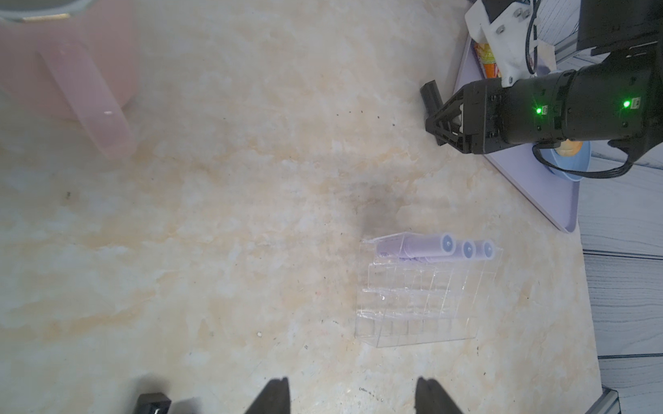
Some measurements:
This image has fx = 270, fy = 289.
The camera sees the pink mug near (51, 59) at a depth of 11.3 cm.
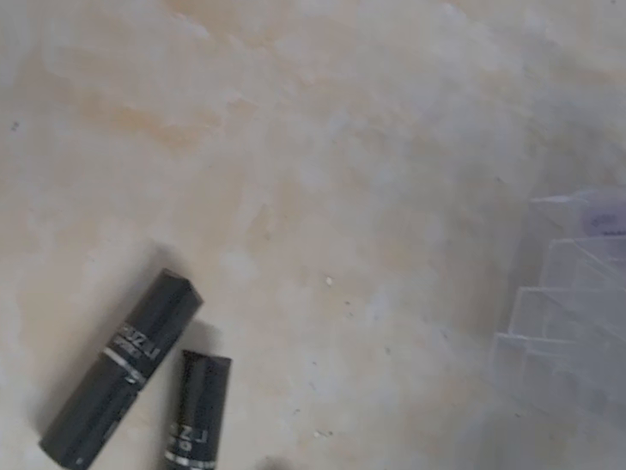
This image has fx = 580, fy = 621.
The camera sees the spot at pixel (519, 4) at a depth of 34.4 cm.
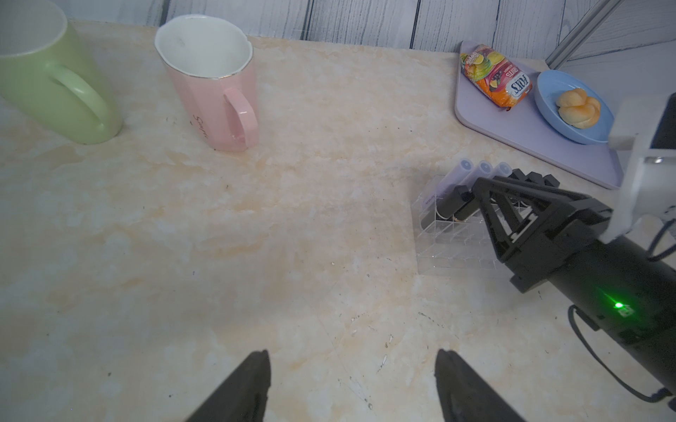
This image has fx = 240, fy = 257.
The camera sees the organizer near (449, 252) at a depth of 32.2 cm.
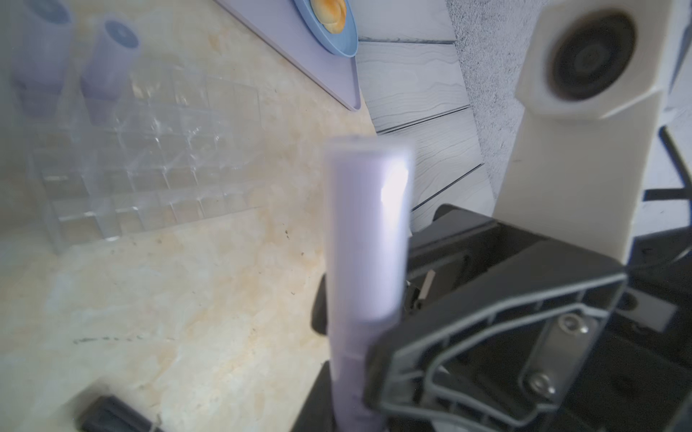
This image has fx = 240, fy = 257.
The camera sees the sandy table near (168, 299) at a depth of 19.8 cm.
